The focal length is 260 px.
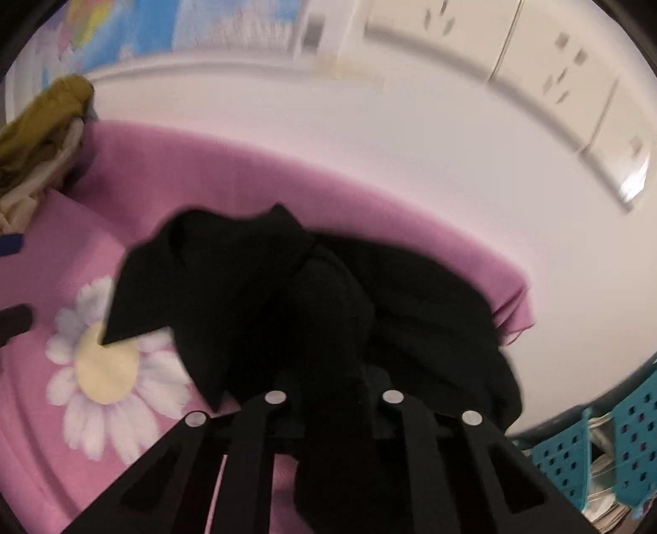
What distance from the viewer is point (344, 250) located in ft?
0.643

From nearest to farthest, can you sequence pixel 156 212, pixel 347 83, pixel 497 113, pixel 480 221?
pixel 497 113
pixel 347 83
pixel 480 221
pixel 156 212

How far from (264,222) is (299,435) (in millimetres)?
158

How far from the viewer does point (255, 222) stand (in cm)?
19.7

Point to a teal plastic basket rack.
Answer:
(603, 452)

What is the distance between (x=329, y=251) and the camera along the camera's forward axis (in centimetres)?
18.1

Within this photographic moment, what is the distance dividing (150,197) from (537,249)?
40.5 centimetres

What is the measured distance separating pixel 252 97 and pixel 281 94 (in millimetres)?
29

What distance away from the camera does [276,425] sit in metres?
0.071

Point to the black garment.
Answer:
(287, 297)

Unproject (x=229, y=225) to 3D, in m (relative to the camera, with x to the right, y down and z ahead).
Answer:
(-0.083, -0.035, 0.205)

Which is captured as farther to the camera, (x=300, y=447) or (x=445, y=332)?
(x=445, y=332)

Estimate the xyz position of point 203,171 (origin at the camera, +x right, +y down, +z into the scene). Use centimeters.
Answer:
(-12.3, -9.6, 22.2)

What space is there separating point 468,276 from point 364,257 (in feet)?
0.322

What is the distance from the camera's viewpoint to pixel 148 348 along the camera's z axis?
0.465 feet

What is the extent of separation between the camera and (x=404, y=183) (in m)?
0.192

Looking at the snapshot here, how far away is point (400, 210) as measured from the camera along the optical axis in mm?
200

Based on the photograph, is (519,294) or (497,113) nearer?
(497,113)

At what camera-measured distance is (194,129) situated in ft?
0.702
